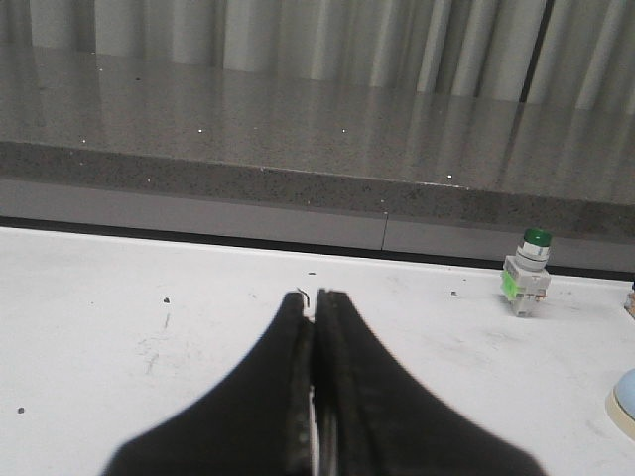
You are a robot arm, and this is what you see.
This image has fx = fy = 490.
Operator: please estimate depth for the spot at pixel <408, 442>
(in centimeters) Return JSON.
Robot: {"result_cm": 6.2}
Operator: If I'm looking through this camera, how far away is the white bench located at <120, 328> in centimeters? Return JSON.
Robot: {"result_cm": 39.4}
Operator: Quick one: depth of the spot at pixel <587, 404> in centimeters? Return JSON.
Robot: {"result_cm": 37.4}
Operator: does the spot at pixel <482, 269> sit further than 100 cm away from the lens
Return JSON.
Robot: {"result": false}
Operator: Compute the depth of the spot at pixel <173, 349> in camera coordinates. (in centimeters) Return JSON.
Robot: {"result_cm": 37.7}
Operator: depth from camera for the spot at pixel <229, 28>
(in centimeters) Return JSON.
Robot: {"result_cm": 107.0}
